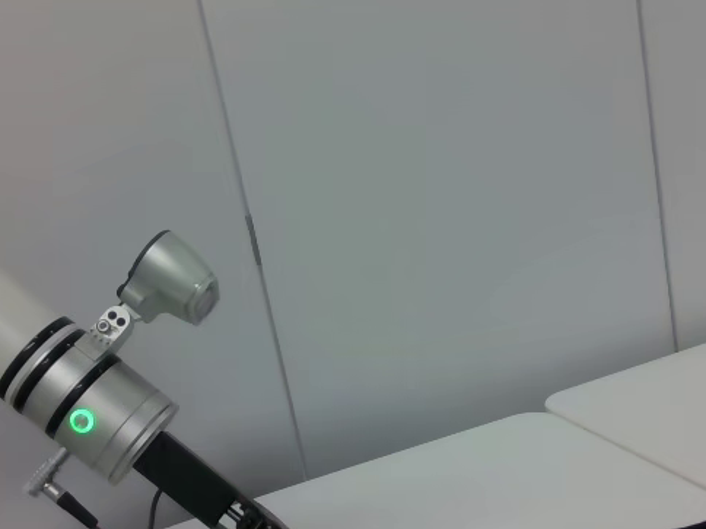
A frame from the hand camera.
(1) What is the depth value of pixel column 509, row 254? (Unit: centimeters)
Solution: Around 82.0 cm.
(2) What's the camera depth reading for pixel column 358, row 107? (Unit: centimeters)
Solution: That's 75.4 cm.
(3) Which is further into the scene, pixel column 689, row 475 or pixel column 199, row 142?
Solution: Pixel column 199, row 142 is further away.
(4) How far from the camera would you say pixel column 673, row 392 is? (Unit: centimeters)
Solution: That's 76.3 cm.
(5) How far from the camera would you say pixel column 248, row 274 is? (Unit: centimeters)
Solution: 75.7 cm.
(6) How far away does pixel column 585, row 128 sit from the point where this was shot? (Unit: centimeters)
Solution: Depth: 81.7 cm.
